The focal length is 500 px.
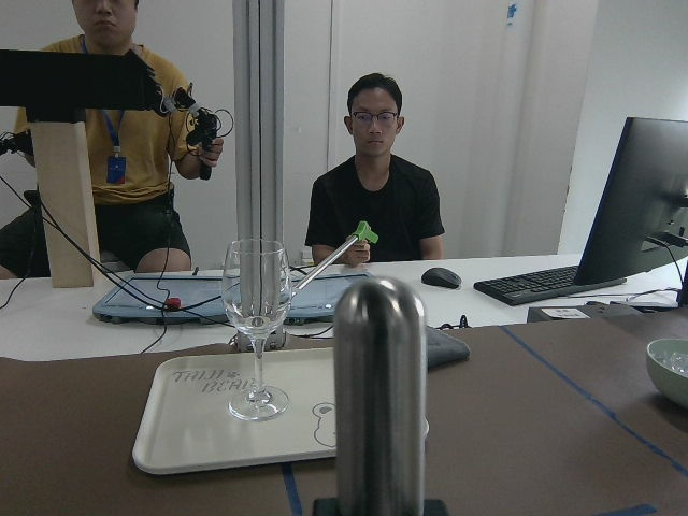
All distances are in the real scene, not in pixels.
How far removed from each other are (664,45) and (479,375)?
7.330ft

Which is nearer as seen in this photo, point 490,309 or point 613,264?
point 613,264

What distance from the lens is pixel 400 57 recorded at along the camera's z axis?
2578 millimetres

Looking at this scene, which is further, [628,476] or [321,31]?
[321,31]

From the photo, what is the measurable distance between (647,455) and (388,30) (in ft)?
7.938

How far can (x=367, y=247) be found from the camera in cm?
143.9

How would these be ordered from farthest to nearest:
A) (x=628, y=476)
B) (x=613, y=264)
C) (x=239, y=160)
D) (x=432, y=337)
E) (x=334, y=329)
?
(x=613, y=264) > (x=432, y=337) > (x=239, y=160) > (x=628, y=476) > (x=334, y=329)

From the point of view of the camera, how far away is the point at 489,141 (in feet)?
8.801

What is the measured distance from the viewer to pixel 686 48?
2.225m

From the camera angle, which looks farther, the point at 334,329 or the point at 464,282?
the point at 464,282

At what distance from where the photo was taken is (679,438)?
22.15 inches

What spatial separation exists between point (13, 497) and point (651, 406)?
70.4 cm

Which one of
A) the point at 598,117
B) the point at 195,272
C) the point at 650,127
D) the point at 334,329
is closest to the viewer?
the point at 334,329

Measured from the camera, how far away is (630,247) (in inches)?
39.46

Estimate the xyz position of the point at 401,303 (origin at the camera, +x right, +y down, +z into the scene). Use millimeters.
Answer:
(13, 10, 116)

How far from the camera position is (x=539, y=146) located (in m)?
2.395

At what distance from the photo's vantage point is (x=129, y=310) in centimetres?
106.4

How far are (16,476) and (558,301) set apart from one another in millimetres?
1166

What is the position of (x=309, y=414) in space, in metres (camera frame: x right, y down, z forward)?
(-0.041, 0.178, 0.579)

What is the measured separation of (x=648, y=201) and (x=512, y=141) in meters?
1.661

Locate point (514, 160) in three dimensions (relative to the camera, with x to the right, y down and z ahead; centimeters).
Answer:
(86.5, -51.1, 255.0)

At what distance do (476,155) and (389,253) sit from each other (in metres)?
1.315

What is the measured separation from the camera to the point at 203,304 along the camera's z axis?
109.3 cm
